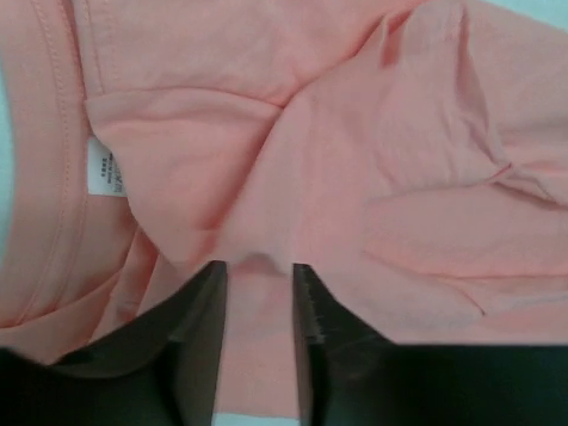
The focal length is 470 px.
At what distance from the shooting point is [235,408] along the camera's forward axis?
25.2 centimetres

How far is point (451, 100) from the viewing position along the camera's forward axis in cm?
26.1

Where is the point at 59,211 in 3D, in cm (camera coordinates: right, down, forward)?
(-9.5, -0.1, 19.5)

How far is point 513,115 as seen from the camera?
0.282 m

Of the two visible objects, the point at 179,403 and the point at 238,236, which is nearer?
the point at 179,403

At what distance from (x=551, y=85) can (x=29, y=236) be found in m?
0.300

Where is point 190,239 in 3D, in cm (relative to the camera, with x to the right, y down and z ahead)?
(-4.1, 1.2, 20.6)

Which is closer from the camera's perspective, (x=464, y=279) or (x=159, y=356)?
(x=159, y=356)

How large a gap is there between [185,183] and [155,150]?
19 millimetres

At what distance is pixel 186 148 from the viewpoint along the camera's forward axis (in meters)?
0.209

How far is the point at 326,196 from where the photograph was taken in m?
0.228

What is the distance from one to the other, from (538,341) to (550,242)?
0.076m

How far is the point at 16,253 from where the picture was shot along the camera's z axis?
7.56 inches

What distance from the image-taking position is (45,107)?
0.602 ft

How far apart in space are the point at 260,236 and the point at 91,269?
3.02 inches

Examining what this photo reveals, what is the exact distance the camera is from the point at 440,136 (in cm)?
26.5

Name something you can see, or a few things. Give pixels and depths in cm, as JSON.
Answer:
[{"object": "little white neck label", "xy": [103, 168], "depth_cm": 19.8}]

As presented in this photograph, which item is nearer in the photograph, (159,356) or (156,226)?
(159,356)
